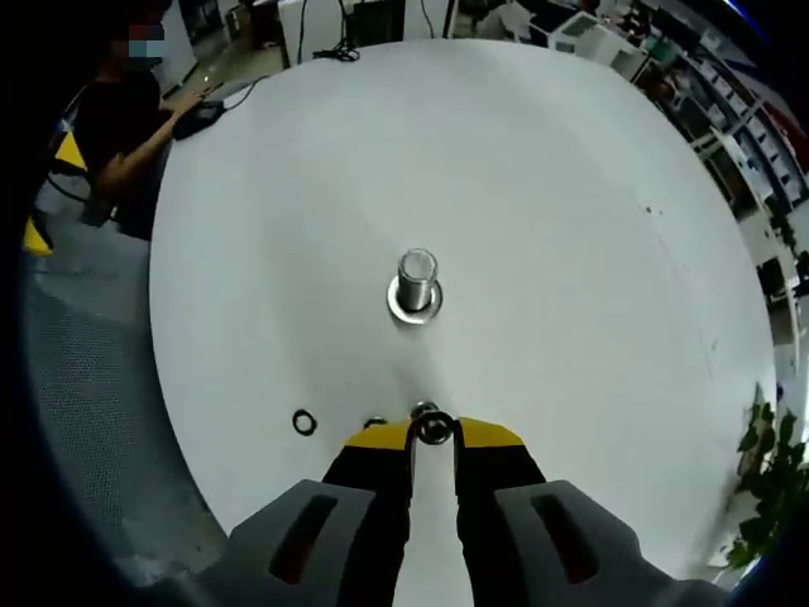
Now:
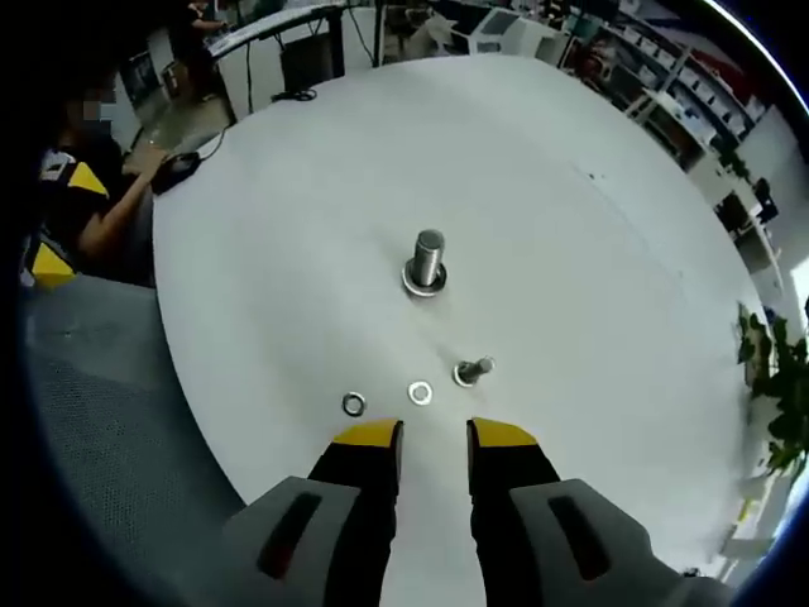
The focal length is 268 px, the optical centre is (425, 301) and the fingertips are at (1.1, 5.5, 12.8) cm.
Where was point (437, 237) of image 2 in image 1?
[426, 265]
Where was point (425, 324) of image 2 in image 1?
[404, 356]
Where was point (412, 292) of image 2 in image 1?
[397, 317]
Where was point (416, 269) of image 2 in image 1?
[403, 293]
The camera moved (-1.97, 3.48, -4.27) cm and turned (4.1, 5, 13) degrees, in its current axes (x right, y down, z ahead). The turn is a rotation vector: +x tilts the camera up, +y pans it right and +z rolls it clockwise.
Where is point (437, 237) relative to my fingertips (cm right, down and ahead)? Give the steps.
In image 1: (426, 265)
Lens distortion: small
With the camera's turn undone = (426, 265) rotated by (-4.1, -5, -13) degrees = (397, 287)
Shift in y = 287 - 237 = 50 px
Pixels from centre = 287 - 301 = -14 px
Depth = (focal length * move down - pixels from centre * move ahead) / shift = (268 * 3.48 - (-14) * (-4.27)) / 50 = (932.64 - 59.78) / 50 = 872.86 / 50 = 17.5 cm
Right of the camera ~ 0.9 cm
Down from the camera ~ -4.3 cm
Offset = (right, down, depth) - fingertips = (0.9, -4.3, 17.5) - (1.1, 5.5, 12.8) = (-0.2, -9.8, 4.7) cm
Between the fingers? no
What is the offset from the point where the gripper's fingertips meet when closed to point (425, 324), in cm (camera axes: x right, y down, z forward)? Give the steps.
In image 1: (404, 356)
Lens distortion: small
With the camera's turn undone = (404, 356) rotated by (-4.1, -5, -13) degrees = (395, 383)
Shift in y = 383 - 324 = 59 px
Pixels from centre = 383 - 301 = 82 px
Depth = (focal length * move down - pixels from centre * move ahead) / shift = (268 * 3.48 - 82 * (-4.27)) / 59 = (932.64 - (-350.14)) / 59 = 1282.78 / 59 = 21.7 cm
Right of the camera = (x - centre x) * depth / focal length = (425 - 425) * 21.7 / 268 = 0.0 cm
Down from the camera = (y - centre y) * depth / focal length = (324 - 301) * 21.7 / 268 = 1.9 cm
Offset = (right, down, depth) - fingertips = (0.0, 1.9, 21.7) - (1.1, 5.5, 12.8) = (-1.1, -3.6, 8.9) cm
Between the fingers? no
